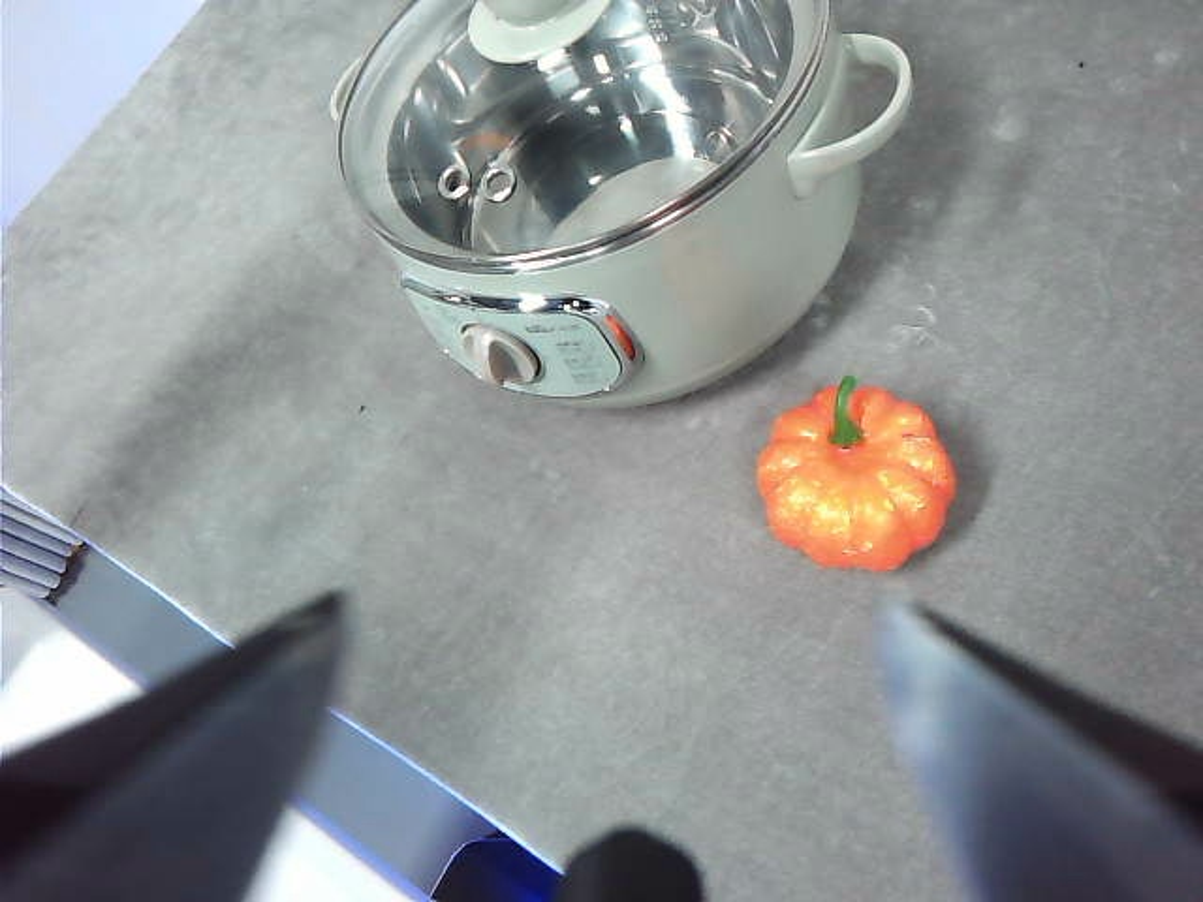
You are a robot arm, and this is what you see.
The width across the pumpkin @ (858, 478) works out to 8 cm.
Looking through the camera, the lid @ (581, 111) is about 51 cm away.
From the viewpoint of this photo, the pumpkin @ (858, 478) is 35 cm away.
The picture puts the pot @ (675, 280) at a depth of 36 cm.
